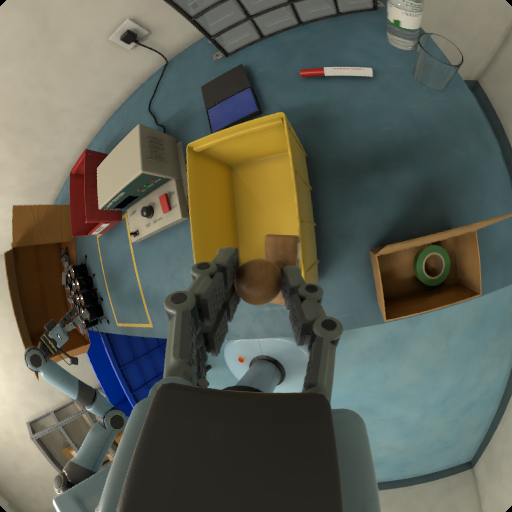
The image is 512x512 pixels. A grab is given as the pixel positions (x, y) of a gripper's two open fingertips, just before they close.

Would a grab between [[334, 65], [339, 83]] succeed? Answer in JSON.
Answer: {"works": true}

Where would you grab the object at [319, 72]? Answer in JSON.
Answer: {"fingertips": [[332, 87], [342, 62]]}

